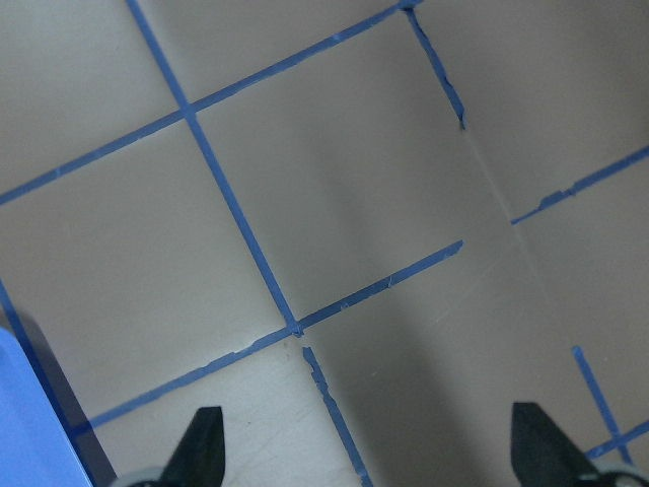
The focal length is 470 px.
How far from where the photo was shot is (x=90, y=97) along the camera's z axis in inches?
18.21

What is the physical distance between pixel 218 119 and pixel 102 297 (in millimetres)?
207

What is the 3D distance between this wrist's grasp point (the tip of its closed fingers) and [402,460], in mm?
336

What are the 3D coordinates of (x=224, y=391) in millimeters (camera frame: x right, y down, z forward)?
(-99, 141, 454)

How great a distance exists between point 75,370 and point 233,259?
18.5 cm

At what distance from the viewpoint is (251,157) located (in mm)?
463

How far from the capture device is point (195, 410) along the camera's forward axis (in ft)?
1.49

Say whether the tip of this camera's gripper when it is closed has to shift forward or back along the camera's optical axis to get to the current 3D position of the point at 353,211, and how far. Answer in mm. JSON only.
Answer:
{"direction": "forward", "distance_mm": 303}

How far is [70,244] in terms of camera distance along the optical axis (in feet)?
1.50

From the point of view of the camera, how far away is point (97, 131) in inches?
18.16

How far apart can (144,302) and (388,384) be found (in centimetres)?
25.0

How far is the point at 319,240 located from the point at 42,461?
33.9 centimetres

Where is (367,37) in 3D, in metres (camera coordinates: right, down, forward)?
(0.040, -0.208, 0.470)

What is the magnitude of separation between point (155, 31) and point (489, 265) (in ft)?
1.32

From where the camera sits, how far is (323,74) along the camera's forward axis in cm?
46.8

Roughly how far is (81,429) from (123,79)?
342 mm

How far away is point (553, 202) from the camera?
0.47 metres

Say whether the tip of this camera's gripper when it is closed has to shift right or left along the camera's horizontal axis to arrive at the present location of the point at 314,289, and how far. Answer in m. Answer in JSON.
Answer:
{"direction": "left", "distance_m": 0.025}

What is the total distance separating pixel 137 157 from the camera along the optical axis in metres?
0.46

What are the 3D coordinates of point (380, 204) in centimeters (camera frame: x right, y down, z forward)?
(5.3, -4.0, 46.4)

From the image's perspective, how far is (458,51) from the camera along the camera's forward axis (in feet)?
1.54

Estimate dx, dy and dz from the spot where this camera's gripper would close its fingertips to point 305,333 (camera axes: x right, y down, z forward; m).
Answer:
(-0.033, 0.028, 0.297)
